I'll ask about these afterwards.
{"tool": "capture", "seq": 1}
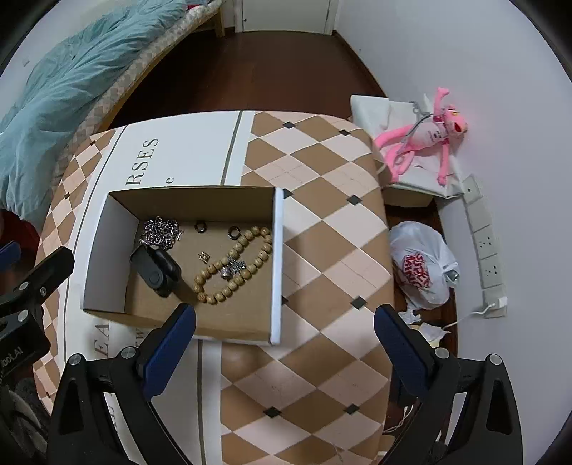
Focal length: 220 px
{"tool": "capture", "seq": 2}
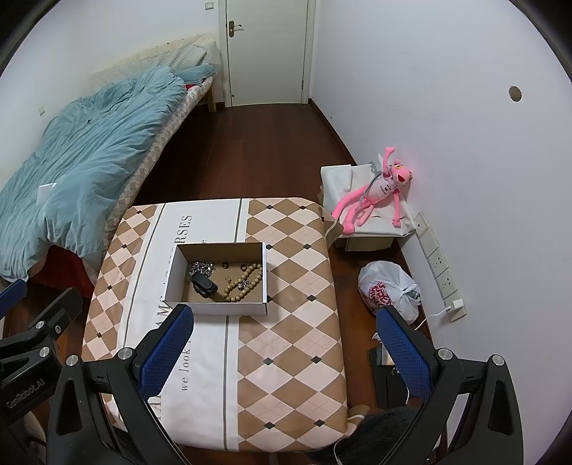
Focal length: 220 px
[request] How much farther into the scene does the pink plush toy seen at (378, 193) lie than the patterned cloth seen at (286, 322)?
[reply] Seen from the camera, the pink plush toy seen at (378, 193) lies further off than the patterned cloth seen at (286, 322) by about 48 centimeters.
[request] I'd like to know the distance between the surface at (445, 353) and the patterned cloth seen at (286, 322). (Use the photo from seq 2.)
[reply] The Euclidean distance from the surface at (445, 353) to the patterned cloth seen at (286, 322) measures 35 centimeters.
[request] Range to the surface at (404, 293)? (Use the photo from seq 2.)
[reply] The range from the camera to the surface at (404, 293) is 71 centimeters.
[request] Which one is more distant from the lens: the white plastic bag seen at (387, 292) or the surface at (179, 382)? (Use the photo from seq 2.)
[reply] Between the white plastic bag seen at (387, 292) and the surface at (179, 382), the object deeper in the scene is the white plastic bag seen at (387, 292).
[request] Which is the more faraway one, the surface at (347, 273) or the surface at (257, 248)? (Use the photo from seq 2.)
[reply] Looking at the surface at (347, 273) and the surface at (257, 248), the one further back is the surface at (347, 273).
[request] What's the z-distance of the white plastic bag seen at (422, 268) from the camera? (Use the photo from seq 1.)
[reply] Looking through the camera, the white plastic bag seen at (422, 268) is about 50 centimeters away.
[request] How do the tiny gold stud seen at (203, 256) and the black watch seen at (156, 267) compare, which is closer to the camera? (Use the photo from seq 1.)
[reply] Checking the tiny gold stud seen at (203, 256) against the black watch seen at (156, 267), the one with less depth is the black watch.
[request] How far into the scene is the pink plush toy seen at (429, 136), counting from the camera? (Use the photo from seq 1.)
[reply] Seen from the camera, the pink plush toy seen at (429, 136) lies at a depth of 54 centimeters.
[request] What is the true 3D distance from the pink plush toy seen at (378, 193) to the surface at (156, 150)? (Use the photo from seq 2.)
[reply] The vector from the pink plush toy seen at (378, 193) to the surface at (156, 150) has a length of 100 centimeters.
